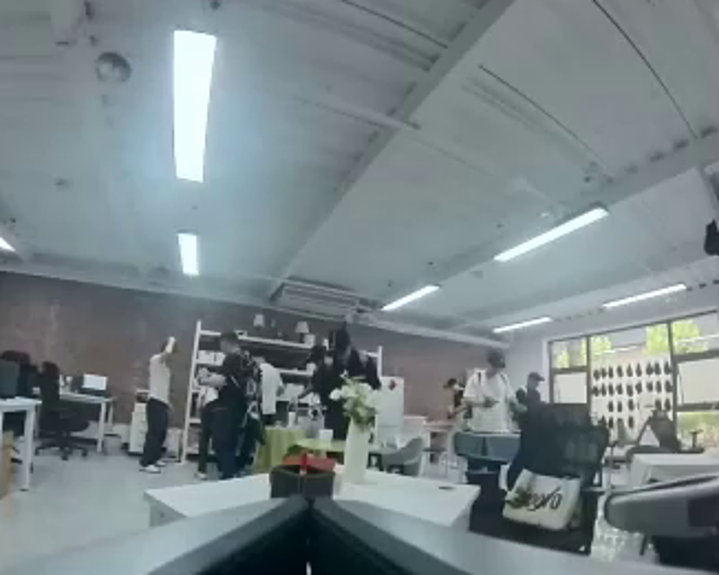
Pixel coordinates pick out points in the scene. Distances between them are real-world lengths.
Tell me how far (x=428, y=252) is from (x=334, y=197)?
1659 mm

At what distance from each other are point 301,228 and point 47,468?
375.3cm

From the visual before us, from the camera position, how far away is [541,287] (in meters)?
5.098

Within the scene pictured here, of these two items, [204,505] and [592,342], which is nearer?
[204,505]

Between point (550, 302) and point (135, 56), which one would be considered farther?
point (550, 302)

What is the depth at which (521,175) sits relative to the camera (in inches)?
110.02

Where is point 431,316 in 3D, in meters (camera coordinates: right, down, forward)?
(1.245, 0.480, 5.786)

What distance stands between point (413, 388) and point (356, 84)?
437.0 centimetres

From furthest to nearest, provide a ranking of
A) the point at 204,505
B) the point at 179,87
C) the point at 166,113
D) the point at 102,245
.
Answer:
the point at 102,245, the point at 166,113, the point at 179,87, the point at 204,505

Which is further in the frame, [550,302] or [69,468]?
[550,302]

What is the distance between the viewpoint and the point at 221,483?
0.759m

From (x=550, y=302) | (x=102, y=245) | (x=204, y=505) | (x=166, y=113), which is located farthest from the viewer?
(x=550, y=302)

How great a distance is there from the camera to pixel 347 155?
266.6cm

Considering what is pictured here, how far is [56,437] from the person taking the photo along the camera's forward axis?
8.913ft

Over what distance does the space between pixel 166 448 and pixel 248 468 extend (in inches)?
52.48

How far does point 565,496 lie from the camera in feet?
4.420

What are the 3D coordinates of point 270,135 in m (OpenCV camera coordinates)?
(-0.640, -1.170, 2.399)

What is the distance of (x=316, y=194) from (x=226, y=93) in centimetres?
132.9

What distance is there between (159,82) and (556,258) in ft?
14.870

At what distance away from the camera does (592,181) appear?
8.994 ft

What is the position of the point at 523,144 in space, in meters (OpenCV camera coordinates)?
(1.265, -1.107, 2.449)

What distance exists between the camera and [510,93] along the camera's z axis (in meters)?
2.031

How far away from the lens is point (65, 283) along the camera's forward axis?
145.61 inches
